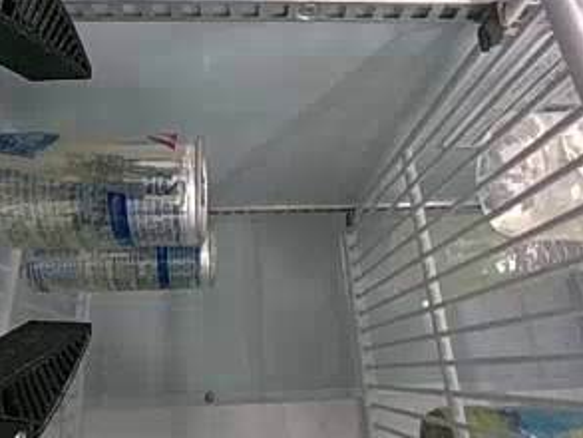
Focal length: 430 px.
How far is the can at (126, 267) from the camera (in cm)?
29.6
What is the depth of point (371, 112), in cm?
29.9
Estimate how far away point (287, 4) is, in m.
0.205
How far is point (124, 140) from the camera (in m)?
0.192
